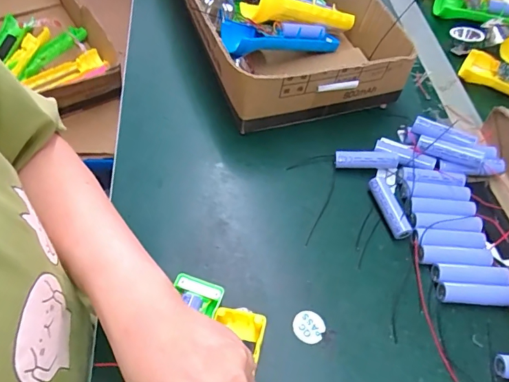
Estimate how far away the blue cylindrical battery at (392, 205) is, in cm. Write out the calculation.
Endpoints: (373, 178), (405, 238)
Physical span ~ 6.9 cm
Apparent span = sqrt((405 - 373)**2 + (238 - 178)**2) = 68 px
Focal length ~ 420 px
Depth = focal length * physical span / apparent span = 420 * 6.9 / 68 = 42.6 cm
